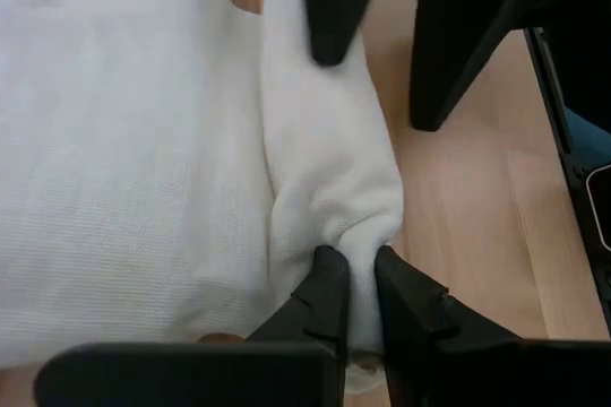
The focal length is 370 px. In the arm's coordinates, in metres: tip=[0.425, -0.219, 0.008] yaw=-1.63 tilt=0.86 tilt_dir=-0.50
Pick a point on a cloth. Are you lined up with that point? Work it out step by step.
Cloth: at (173, 156)
Going straight down, the gripper lands at: (348, 274)
Offset right in the image: about -0.055 m
Offset up in the image: about 0.025 m
Image right, in the arm's axes = (cos(yaw), sin(yaw)) = (cos(-1.63), sin(-1.63)) = (-0.059, -0.998)
Image up, in the arm's axes = (-sin(yaw), cos(yaw)) = (0.998, -0.059)
Move = offset right * image right + offset up * image up = -0.055 * (-0.059, -0.998) + 0.025 * (0.998, -0.059) = (0.028, 0.053) m
Goal = tip + move = (0.425, -0.219) + (0.028, 0.053) = (0.453, -0.166) m
Length of the move = sqrt(0.028^2 + 0.053^2) = 0.060 m
Lined up (within 0.02 m)? 0.060 >= 0.02, so no
